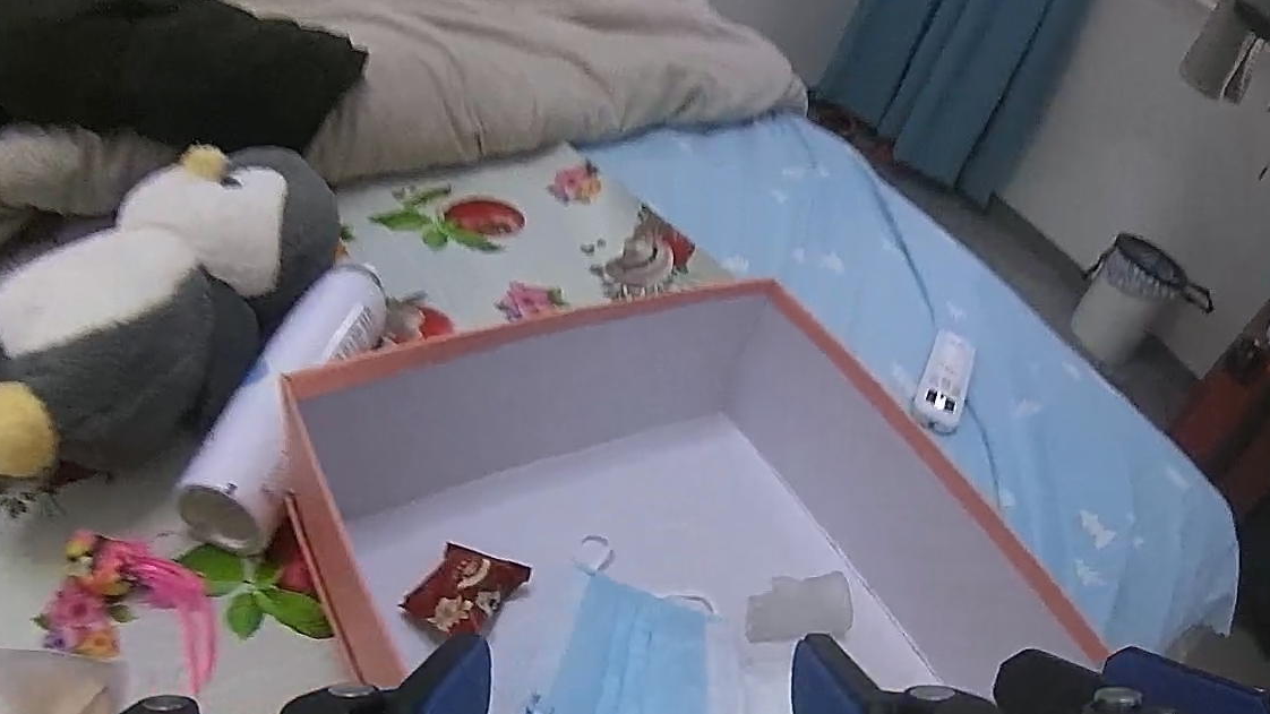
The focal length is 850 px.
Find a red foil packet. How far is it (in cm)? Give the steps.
Position in the image: (460, 600)
Endpoints: (433, 630), (492, 556)
Size in the image = sqrt((492 - 433)**2 + (630 - 556)**2) = 95 px
True size ~ 4.9 cm
Distance from the camera = focal length * true size / size in the image = 850 * 4.9 / 95 = 43.8 cm
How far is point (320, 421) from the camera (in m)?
0.396
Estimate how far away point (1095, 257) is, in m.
2.102
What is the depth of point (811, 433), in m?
0.527
